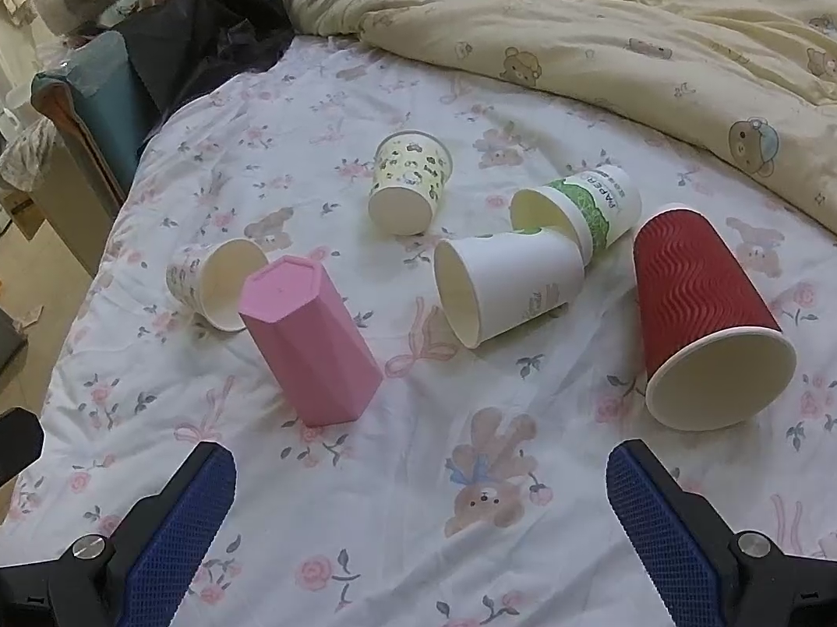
Which of the image's two halves, left or right, should you print if you want the red cup seen at 718,354 out of the print?
(A) left (B) right
A
If the pink cup seen at 294,312 were nudged slightly rightward in the image, would it get farther sideways from the white cup seen at 498,281?
(A) no (B) yes
A
Between the pink cup seen at 294,312 and the red cup seen at 718,354, which would min() with key set to pixel x return, the pink cup seen at 294,312 or the red cup seen at 718,354?
(A) the pink cup (B) the red cup
A
